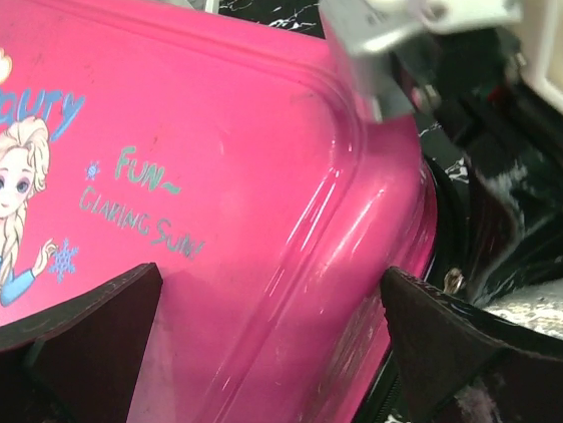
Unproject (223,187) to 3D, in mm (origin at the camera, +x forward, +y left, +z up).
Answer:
(147, 22, 9)

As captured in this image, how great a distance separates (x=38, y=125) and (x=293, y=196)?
14.7 cm

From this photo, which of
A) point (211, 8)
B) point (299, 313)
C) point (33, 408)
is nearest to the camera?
point (33, 408)

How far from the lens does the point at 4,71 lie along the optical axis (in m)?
0.220

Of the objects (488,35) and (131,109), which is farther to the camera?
(131,109)

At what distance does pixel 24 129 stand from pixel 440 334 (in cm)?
21.5

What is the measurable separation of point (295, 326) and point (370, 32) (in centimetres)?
8.7

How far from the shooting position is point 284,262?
0.424ft

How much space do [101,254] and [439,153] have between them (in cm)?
29.7

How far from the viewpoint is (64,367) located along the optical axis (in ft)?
0.264

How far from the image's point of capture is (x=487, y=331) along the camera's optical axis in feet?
0.278

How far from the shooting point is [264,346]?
12.6 cm

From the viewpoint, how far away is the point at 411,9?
8.8 cm

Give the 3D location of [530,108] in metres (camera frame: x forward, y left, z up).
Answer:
(0.114, -0.072, 0.030)

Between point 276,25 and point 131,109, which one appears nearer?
point 131,109

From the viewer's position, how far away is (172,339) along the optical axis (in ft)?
0.454

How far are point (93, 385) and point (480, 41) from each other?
0.122m

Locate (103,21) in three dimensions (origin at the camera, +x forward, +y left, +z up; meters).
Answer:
(0.199, 0.091, 0.097)

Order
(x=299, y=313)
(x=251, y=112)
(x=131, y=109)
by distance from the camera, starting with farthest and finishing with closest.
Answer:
(x=131, y=109) > (x=251, y=112) > (x=299, y=313)

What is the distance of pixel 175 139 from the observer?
0.530 feet

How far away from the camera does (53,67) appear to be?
0.204m

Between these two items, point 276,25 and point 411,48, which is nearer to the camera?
point 411,48

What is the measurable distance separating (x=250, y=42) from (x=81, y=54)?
0.325 feet
